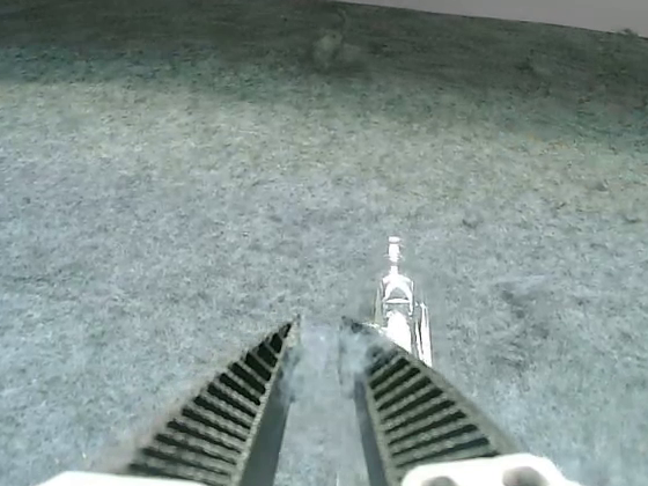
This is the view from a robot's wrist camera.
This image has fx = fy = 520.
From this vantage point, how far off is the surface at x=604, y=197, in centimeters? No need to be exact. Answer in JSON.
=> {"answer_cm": 30}
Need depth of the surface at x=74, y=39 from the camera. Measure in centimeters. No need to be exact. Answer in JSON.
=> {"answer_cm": 37}
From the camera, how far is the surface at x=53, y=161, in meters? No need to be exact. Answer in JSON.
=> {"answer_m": 0.29}
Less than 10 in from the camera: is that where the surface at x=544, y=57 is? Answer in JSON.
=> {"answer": false}
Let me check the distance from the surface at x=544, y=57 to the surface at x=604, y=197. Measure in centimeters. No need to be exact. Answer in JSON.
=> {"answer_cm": 14}
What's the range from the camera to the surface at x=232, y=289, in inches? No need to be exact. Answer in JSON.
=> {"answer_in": 10}
